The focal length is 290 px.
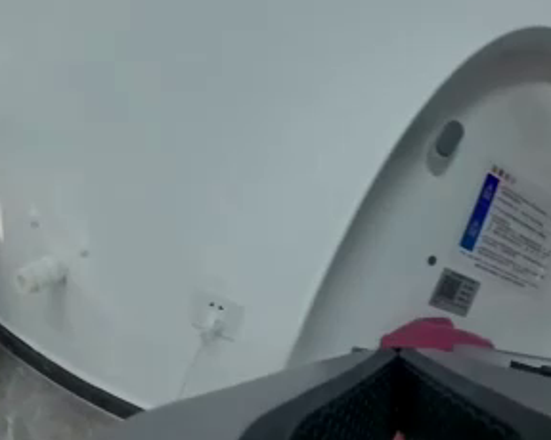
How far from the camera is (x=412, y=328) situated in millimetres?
200

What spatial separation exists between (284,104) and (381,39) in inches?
6.66

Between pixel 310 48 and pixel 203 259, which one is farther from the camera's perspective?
pixel 203 259

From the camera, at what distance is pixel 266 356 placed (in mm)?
528

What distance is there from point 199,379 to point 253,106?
0.525m

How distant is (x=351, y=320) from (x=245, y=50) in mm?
381

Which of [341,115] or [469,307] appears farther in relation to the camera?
[341,115]

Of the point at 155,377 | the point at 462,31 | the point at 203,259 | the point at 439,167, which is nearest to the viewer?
the point at 439,167

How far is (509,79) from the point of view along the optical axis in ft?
0.656

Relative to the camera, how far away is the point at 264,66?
15.61 inches

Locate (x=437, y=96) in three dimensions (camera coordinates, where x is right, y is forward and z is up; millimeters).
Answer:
(126, 199, 105)

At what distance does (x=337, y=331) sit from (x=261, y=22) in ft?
1.352

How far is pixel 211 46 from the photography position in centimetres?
40.5

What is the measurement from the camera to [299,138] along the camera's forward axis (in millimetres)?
414

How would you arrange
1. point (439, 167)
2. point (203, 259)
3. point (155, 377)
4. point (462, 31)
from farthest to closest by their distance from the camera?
point (155, 377) > point (203, 259) > point (462, 31) > point (439, 167)

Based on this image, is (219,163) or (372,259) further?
(219,163)

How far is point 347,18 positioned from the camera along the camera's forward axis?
0.354 meters

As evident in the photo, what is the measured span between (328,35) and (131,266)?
0.493m

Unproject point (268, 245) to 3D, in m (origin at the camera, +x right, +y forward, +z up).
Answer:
(-0.011, 0.467, -0.040)

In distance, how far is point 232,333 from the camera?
526mm

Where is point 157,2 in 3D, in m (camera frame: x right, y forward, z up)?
(-0.206, 0.403, 0.322)

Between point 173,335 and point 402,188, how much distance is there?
51.3 centimetres

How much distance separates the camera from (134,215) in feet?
1.638
